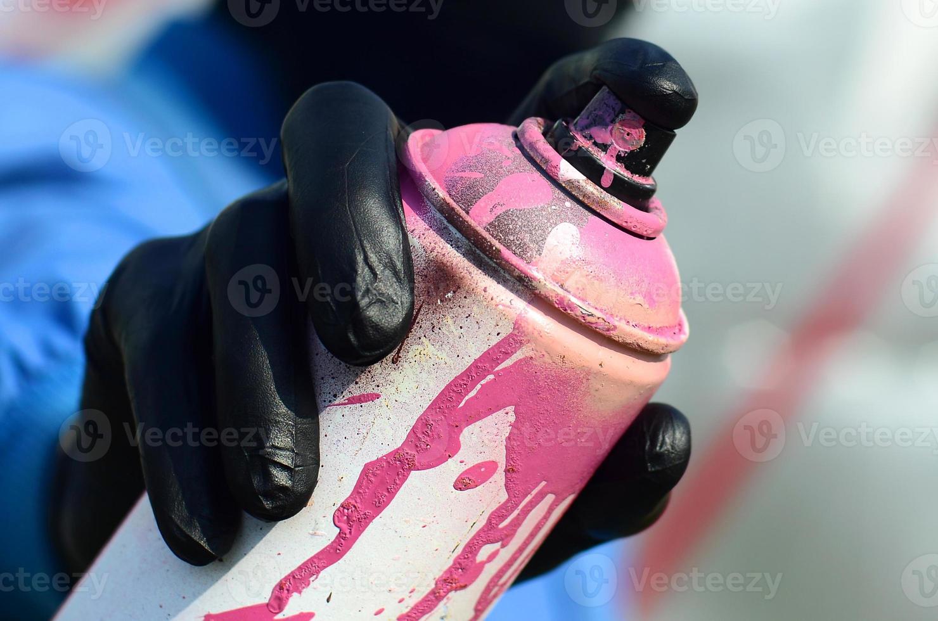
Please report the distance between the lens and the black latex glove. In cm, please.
16.1 cm
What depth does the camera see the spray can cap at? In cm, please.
16.4 cm
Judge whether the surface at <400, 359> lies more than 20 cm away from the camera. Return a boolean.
false
